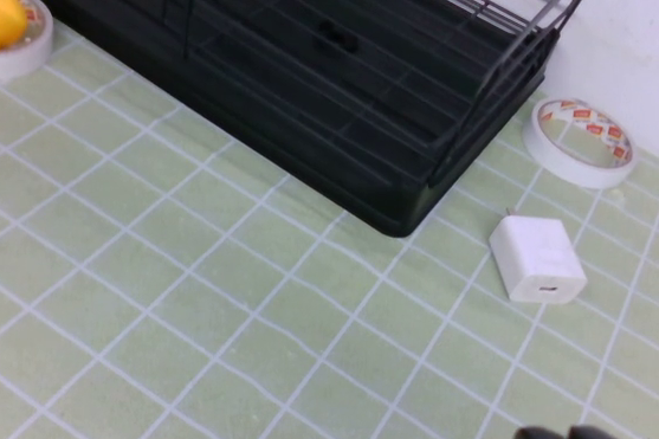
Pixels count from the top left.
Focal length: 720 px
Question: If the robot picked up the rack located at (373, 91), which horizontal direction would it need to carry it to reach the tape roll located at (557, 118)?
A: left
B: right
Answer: B

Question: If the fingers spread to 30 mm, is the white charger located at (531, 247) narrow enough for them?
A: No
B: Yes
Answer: A

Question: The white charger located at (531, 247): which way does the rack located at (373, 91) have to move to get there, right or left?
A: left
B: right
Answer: B

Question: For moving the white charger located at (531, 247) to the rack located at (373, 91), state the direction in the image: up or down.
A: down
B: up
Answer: B

